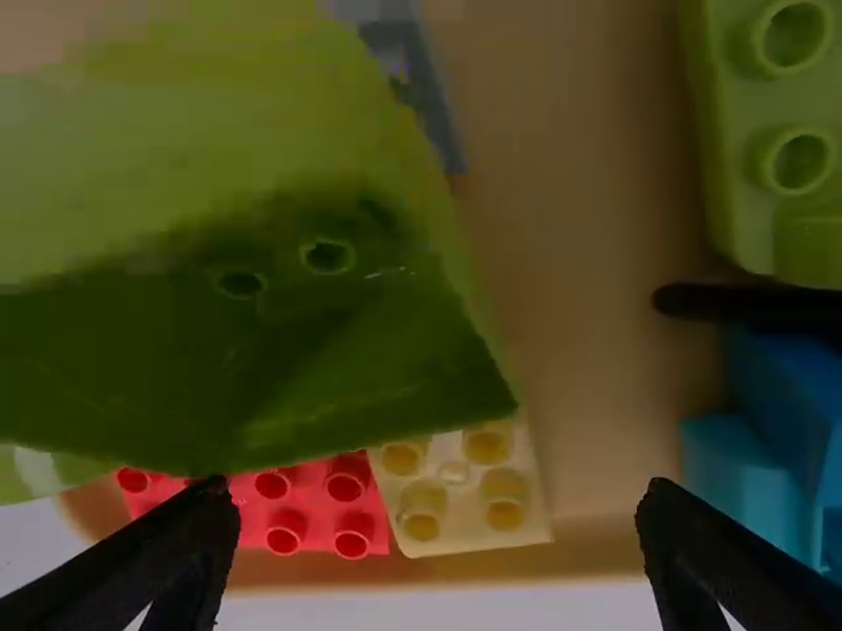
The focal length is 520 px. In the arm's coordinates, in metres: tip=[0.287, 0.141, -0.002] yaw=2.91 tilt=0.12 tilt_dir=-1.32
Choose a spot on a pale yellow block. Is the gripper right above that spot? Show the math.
Pale yellow block: at (459, 490)
Where the gripper would land: (437, 476)
Gap right in the picture ≈ 0.005 m
Gap up in the picture ≈ -0.003 m
Picture right, in the arm's axes = (cos(yaw), sin(yaw)) = (cos(2.91), sin(2.91)) = (-0.973, 0.230)
Picture up, in the arm's axes = (-sin(yaw), cos(yaw)) = (-0.230, -0.973)
Move = gap right · picture right + gap up · picture up = 0.005 · (-0.973, 0.230) + (-0.003) · (-0.230, -0.973) = (-0.004, 0.004) m
Target = tip + move = (0.287, 0.141) + (-0.004, 0.004) = (0.283, 0.145) m
Length of the move = √((-0.004)² + 0.004²) = 0.006 m
Lined up (within 0.02 m)? 0.006 < 0.02, so yes
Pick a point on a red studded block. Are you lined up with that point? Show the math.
Red studded block: at (305, 500)
Where the gripper would land: (437, 476)
Gap right in the picture ≈ -0.030 m
Gap up in the picture ≈ -0.012 m
Picture right, in the arm's axes = (cos(yaw), sin(yaw)) = (cos(2.91), sin(2.91)) = (-0.973, 0.230)
Picture up, in the arm's axes = (-sin(yaw), cos(yaw)) = (-0.230, -0.973)
Move = gap right · picture right + gap up · picture up = -0.030 · (-0.973, 0.230) + (-0.012) · (-0.230, -0.973) = (0.032, 0.005) m
Target = tip + move = (0.287, 0.141) + (0.032, 0.005) = (0.319, 0.146) m
Length of the move = √(0.032² + 0.005²) = 0.032 m
Lined up (within 0.02 m)? 0.032 ≥ 0.02, so no
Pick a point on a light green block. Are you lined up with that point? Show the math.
Light green block: at (770, 132)
Where the gripper would land: (437, 476)
Gap right in the picture ≈ 0.047 m
Gap up in the picture ≈ 0.065 m
Picture right, in the arm's axes = (cos(yaw), sin(yaw)) = (cos(2.91), sin(2.91)) = (-0.973, 0.230)
Picture up, in the arm's axes = (-sin(yaw), cos(yaw)) = (-0.230, -0.973)
Move = gap right · picture right + gap up · picture up = 0.047 · (-0.973, 0.230) + 0.065 · (-0.230, -0.973) = (-0.061, -0.052) m
Target = tip + move = (0.287, 0.141) + (-0.061, -0.052) = (0.226, 0.089) m
Length of the move = √((-0.061)² + (-0.052)²) = 0.080 m
Lined up (within 0.02 m)? 0.080 ≥ 0.02, so no
